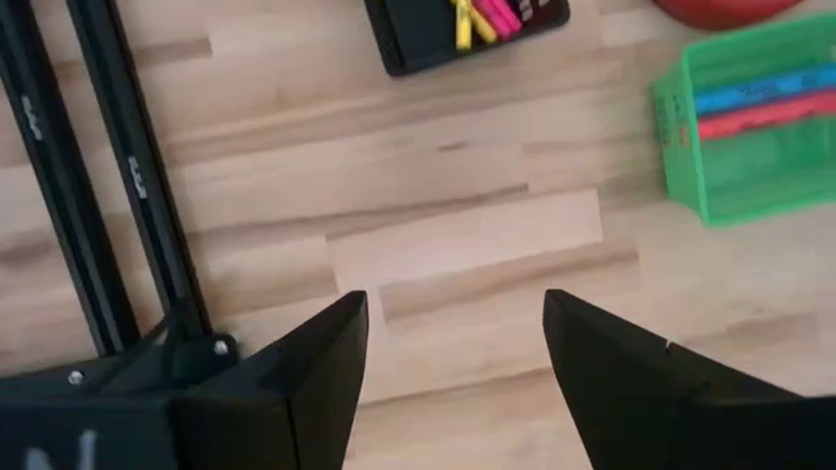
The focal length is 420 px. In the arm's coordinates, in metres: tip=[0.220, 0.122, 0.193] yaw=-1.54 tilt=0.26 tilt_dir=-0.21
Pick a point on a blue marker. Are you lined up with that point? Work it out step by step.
Blue marker: pixel (736, 97)
Spot straight below the gripper: (418, 236)
Gap right in the picture ≈ 0.222 m
Gap up in the picture ≈ 0.098 m
Picture right, in the arm's axes = (cos(yaw), sin(yaw)) = (cos(-1.54), sin(-1.54)) = (0.031, -1.000)
Picture up, in the arm's axes = (-sin(yaw), cos(yaw)) = (1.000, 0.031)
Move = gap right · picture right + gap up · picture up = 0.222 · (0.031, -1.000) + 0.098 · (1.000, 0.031) = (0.105, -0.219) m
New position = tip + move = (0.220, 0.122) + (0.105, -0.219) = (0.325, -0.097) m
Length of the move = √(0.105² + (-0.219)²) = 0.243 m
Lined up (within 0.02 m)? 0.243 ≥ 0.02, so no
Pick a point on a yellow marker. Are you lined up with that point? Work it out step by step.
Yellow marker: pixel (463, 21)
Spot straight below the gripper: (418, 236)
Gap right in the picture ≈ 0.030 m
Gap up in the picture ≈ 0.146 m
Picture right, in the arm's axes = (cos(yaw), sin(yaw)) = (cos(-1.54), sin(-1.54)) = (0.031, -1.000)
Picture up, in the arm's axes = (-sin(yaw), cos(yaw)) = (1.000, 0.031)
Move = gap right · picture right + gap up · picture up = 0.030 · (0.031, -1.000) + 0.146 · (1.000, 0.031) = (0.147, -0.025) m
New position = tip + move = (0.220, 0.122) + (0.147, -0.025) = (0.367, 0.097) m
Length of the move = √(0.147² + (-0.025)²) = 0.149 m
Lined up (within 0.02 m)? 0.149 ≥ 0.02, so no
